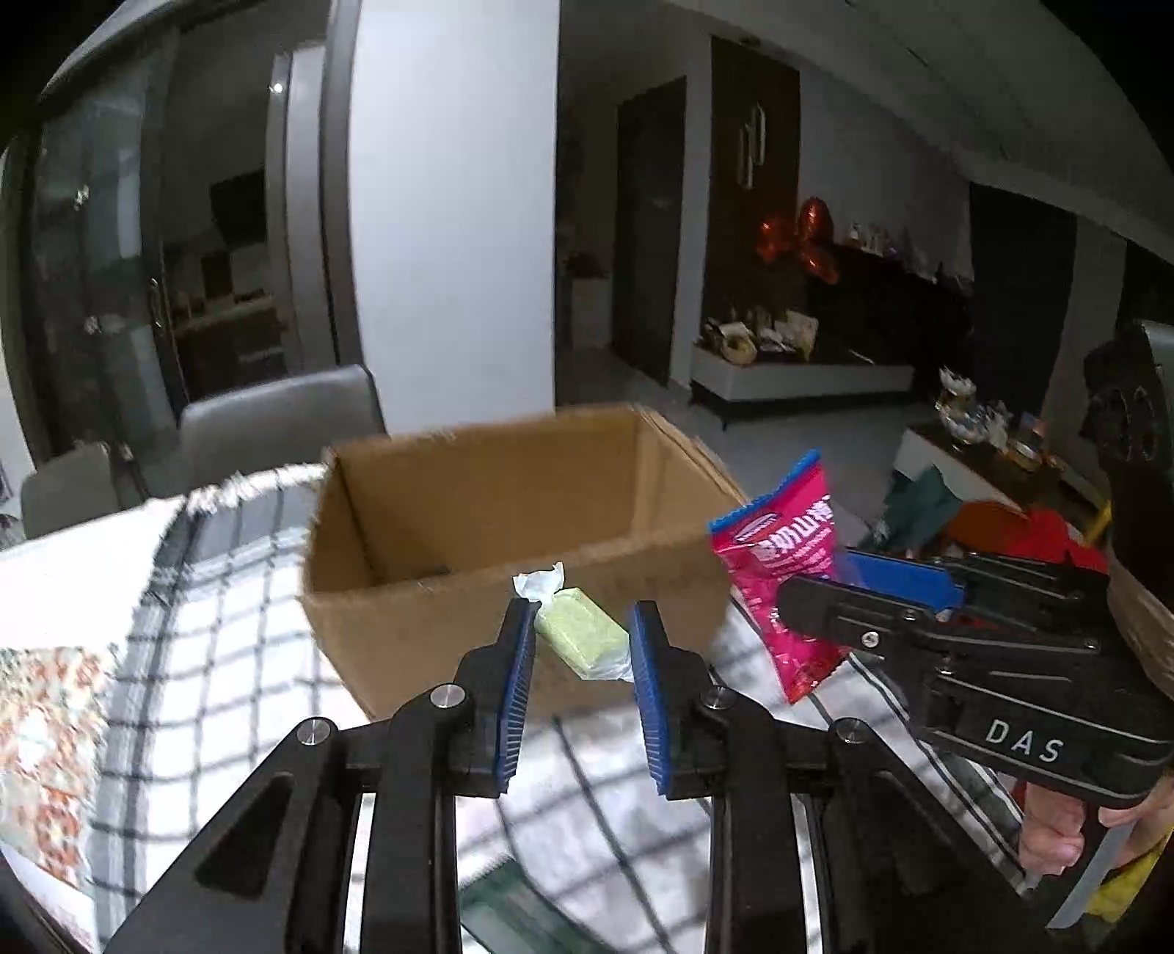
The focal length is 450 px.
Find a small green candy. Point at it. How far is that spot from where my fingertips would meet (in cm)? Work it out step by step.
Where the fingertips would meet: pixel (580, 616), depth ≈ 13.1 cm
Small green candy: pixel (582, 641), depth ≈ 11.5 cm
Ahead = object depth - fingertip depth = 11.5 - 13.1 = -1.6 cm
Right of the fingertips ≈ 0.0 cm
Down from the fingertips ≈ 0.3 cm
Total distance = √(ahead² + right² + down²) = √((-1.6)² + 0.0² + 0.3²) = 1.6 cm
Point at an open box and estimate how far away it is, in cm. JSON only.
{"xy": [514, 507], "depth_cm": 34.5}
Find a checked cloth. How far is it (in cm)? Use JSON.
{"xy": [221, 624], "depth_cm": 31.4}
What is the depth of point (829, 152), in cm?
190.2
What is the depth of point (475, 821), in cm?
21.5
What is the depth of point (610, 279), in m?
3.257
